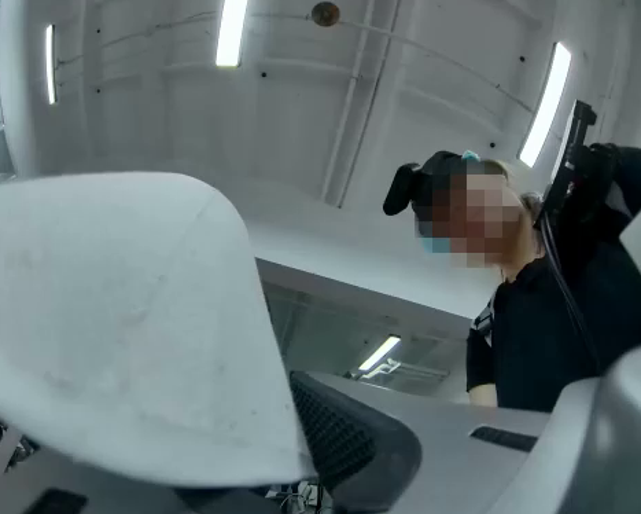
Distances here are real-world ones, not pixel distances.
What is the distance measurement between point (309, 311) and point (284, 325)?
0.604 meters

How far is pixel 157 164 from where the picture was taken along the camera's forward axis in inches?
90.81

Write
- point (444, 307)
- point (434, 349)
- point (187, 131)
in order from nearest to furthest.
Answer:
1. point (444, 307)
2. point (187, 131)
3. point (434, 349)

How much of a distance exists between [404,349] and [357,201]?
2.374 m

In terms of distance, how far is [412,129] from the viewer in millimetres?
1810

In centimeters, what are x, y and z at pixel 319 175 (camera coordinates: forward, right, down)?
(229.6, -0.3, -93.2)

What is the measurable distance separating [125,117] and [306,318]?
167.71 inches

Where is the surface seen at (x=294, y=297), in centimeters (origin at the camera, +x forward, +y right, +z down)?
(309.1, -39.2, 61.9)

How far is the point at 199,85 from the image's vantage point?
5.947 feet

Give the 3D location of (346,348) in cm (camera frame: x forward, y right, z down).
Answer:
(366.3, 51.4, 169.2)

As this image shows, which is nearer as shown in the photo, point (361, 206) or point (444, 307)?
point (444, 307)

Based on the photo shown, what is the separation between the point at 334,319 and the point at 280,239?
6.400 feet

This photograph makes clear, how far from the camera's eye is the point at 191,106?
6.383ft

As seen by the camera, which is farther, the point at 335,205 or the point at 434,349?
the point at 434,349

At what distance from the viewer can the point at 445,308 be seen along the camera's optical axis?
63.73 inches

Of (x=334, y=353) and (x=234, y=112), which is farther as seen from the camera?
(x=334, y=353)

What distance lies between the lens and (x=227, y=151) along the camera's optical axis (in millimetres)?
2251

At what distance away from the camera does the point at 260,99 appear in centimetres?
189.9

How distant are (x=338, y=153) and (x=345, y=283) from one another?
1325mm

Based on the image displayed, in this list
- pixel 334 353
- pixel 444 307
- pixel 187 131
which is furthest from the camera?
pixel 334 353

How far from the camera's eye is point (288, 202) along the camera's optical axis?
2.280 metres

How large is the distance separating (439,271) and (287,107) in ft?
7.445

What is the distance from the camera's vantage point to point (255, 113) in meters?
1.984
